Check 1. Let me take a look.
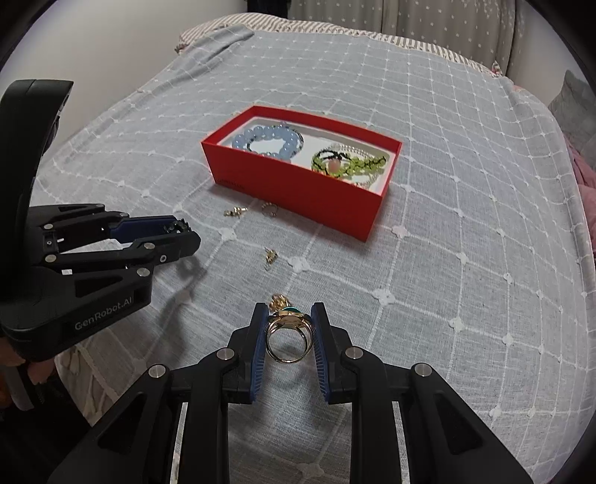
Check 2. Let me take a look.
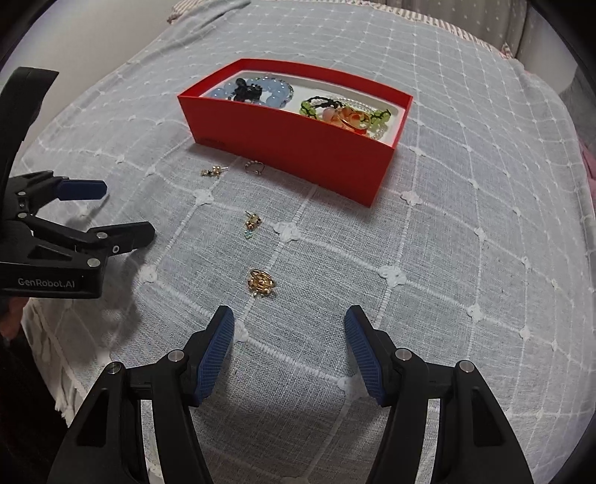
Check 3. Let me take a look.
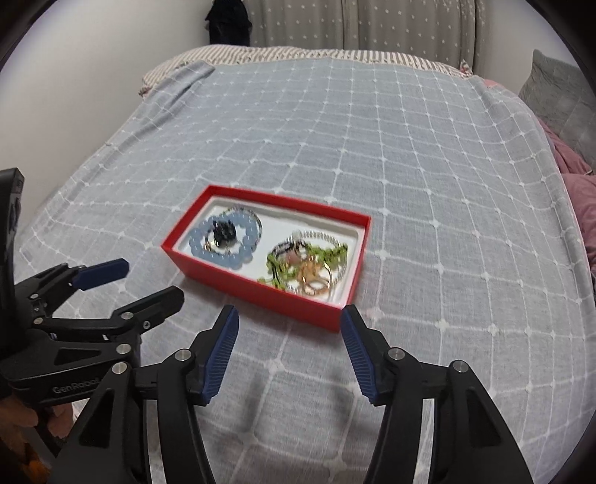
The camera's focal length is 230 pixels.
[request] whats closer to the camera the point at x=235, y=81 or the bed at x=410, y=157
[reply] The bed at x=410, y=157.
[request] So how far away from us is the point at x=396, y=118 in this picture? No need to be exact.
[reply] 462mm.
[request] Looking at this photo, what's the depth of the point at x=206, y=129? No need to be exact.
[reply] 508mm.
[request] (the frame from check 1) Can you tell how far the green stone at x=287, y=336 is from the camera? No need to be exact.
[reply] 152mm.
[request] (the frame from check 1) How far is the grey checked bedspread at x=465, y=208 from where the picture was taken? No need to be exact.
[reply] 216mm.
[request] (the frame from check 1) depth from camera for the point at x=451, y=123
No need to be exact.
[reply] 362mm.
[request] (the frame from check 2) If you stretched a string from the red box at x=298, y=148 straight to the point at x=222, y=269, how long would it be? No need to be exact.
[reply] 94mm.
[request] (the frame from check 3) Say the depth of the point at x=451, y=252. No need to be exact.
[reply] 228mm.
